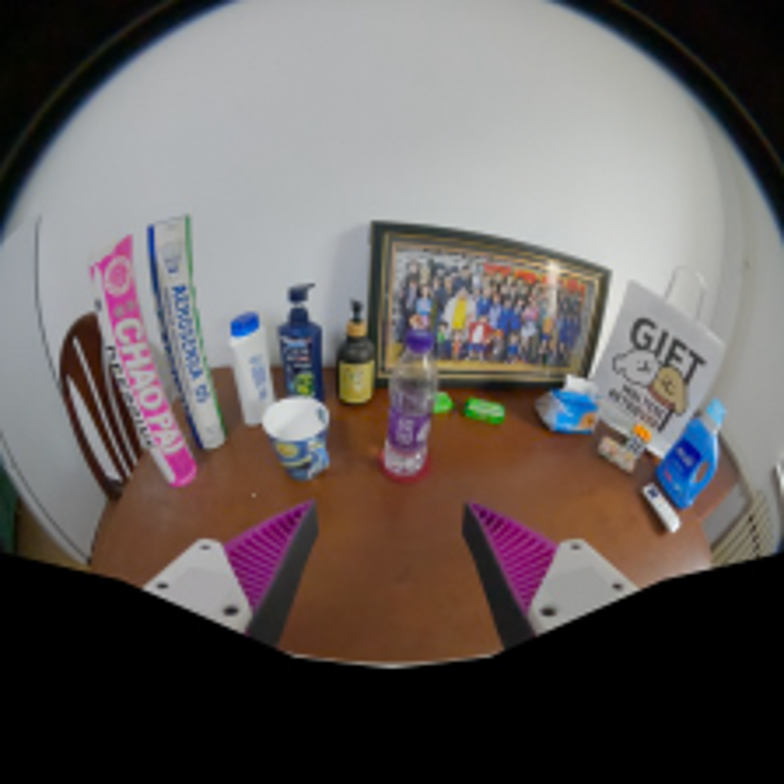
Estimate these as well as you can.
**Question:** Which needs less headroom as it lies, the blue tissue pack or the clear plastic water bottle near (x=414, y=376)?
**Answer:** blue tissue pack

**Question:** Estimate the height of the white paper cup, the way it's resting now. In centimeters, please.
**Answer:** 10.9

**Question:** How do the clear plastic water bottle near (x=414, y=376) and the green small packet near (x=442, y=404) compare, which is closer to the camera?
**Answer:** clear plastic water bottle

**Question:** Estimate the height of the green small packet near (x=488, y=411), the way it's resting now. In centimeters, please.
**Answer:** 2.6

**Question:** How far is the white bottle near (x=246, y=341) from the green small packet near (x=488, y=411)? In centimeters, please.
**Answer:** 47.0

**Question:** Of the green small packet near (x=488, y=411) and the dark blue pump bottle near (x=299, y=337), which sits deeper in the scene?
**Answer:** green small packet

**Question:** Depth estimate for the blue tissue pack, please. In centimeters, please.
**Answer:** 57.0

